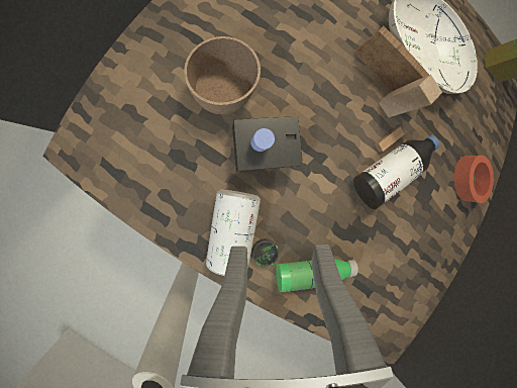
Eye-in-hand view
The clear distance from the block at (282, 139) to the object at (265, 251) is 11.4 cm.
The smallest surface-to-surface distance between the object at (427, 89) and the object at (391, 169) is 5.1 cm.
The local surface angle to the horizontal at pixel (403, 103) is 90°.
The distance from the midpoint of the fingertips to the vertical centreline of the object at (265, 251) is 8.4 cm.
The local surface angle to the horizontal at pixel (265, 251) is 0°.
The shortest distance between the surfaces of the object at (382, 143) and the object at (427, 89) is 2.4 cm.
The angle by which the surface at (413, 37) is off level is 0°.
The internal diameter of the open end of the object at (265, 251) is 3.9 cm.
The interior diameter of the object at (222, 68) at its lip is 9.8 cm.
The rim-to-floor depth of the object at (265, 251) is 1.7 cm.
